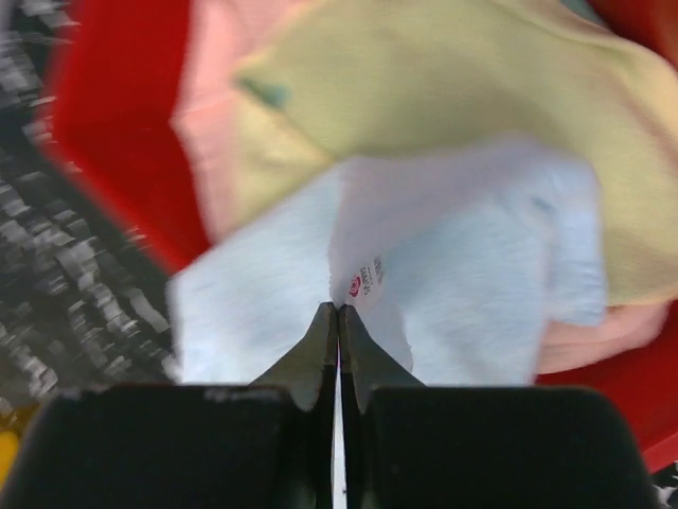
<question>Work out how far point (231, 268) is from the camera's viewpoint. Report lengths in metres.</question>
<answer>Somewhere near 0.277 metres.</answer>
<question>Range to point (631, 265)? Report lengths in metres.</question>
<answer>0.233 metres from the camera.</answer>
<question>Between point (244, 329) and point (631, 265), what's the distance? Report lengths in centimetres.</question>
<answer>Best guess: 24.2 centimetres.</answer>
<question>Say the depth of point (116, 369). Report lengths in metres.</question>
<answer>0.487 metres.</answer>
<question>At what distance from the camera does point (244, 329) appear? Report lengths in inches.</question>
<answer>Around 11.2 inches.</answer>
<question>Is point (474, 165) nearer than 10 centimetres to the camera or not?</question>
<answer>no</answer>
